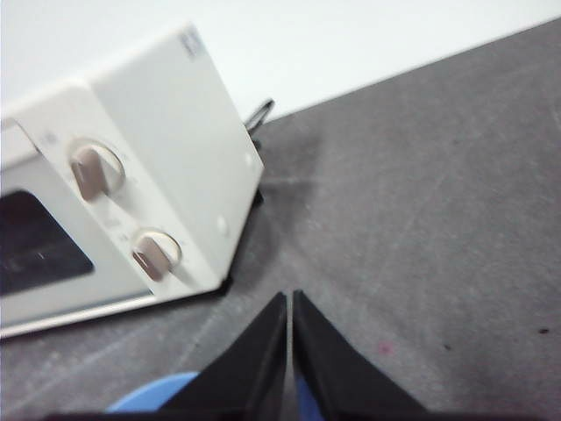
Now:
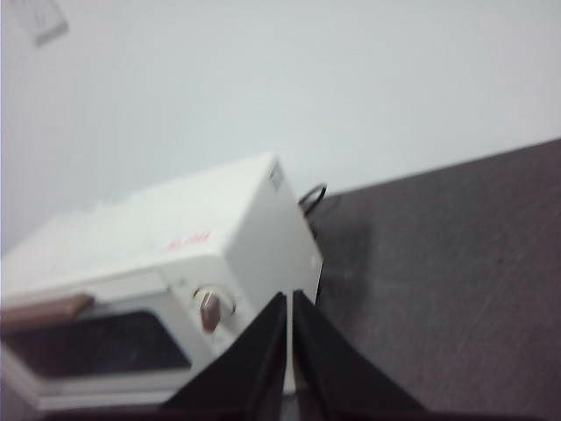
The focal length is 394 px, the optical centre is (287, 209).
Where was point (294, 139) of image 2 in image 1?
[235, 49]
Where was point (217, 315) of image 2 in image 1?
[102, 181]
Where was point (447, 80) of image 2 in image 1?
out of view
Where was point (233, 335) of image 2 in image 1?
[131, 215]
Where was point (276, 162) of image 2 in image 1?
[192, 30]
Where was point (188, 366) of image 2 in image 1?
[91, 267]
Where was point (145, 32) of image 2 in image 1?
out of view
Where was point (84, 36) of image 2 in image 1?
out of view
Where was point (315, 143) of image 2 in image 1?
[258, 53]
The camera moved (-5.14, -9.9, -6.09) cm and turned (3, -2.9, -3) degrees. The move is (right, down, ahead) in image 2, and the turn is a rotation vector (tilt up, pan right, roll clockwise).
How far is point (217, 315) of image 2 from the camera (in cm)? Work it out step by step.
In image 1: (102, 181)
Lens distortion: small
With the camera's turn undone = (102, 181) rotated by (-3, 2.9, 3) degrees = (127, 193)
Disparity in y = 193 - 315 = -122 px
Pixels from centre = 193 - 209 = -16 px
Depth = (focal length * move down - pixels from centre * move ahead) / disparity = (394 * (-9.9) - (-16) * (-6.09)) / (-122) = (-3900.6 - 97.44) / (-122) = -3998.04 / (-122) = 32.8 cm
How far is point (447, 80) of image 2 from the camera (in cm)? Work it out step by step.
In image 1: out of view, so can't triangulate
Depth by eye: about 63.2 cm
